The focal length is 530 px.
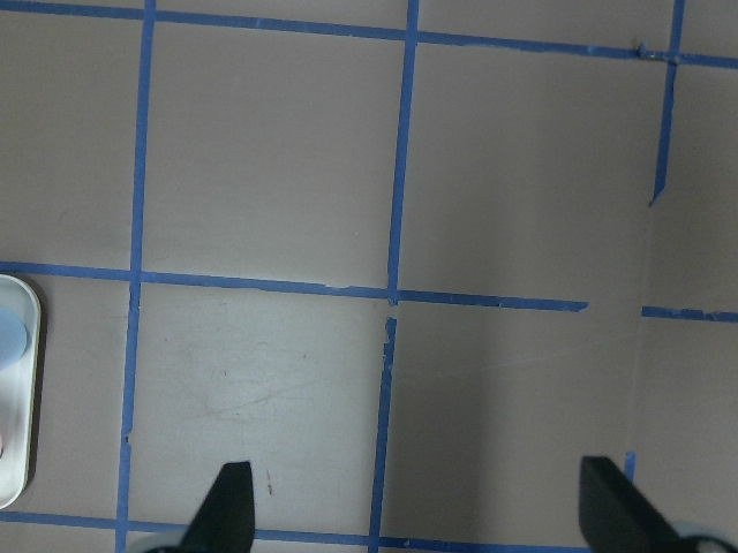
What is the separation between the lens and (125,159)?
49.2 centimetres

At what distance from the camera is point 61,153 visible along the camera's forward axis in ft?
1.609

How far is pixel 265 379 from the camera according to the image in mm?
505

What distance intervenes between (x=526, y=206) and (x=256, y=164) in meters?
0.254

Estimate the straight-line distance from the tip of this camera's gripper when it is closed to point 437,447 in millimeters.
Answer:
369

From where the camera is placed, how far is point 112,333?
1.639 feet

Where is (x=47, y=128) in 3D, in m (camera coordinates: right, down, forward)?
(-0.297, -0.138, 0.489)

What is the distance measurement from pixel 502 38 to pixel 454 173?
5.14 inches

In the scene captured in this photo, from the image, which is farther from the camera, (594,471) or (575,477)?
(575,477)

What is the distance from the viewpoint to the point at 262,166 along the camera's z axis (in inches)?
19.47

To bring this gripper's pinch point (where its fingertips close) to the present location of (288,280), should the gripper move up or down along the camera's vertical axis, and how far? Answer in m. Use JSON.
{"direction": "up", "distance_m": 0.056}

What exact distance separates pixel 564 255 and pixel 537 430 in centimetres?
16.9

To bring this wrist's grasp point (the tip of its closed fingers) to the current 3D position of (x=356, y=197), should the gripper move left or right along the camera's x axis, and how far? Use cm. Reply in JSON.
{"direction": "left", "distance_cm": 2.7}

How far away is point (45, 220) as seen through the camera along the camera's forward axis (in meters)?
0.493

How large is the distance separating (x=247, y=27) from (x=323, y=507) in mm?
455

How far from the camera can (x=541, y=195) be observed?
50.0 centimetres

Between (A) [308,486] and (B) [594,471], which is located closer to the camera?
(B) [594,471]

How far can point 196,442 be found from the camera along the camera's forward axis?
19.93 inches

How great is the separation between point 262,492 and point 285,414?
0.259 feet

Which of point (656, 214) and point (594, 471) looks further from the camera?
point (656, 214)

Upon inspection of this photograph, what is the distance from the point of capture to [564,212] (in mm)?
502

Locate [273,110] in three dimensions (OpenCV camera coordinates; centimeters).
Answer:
(-9.0, -15.5, 49.2)

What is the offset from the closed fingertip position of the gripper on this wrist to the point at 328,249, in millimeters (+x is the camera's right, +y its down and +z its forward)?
(-54, -85, 339)

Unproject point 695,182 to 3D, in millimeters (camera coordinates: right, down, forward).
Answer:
(305, -91, 503)

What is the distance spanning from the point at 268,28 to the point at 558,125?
0.282 m
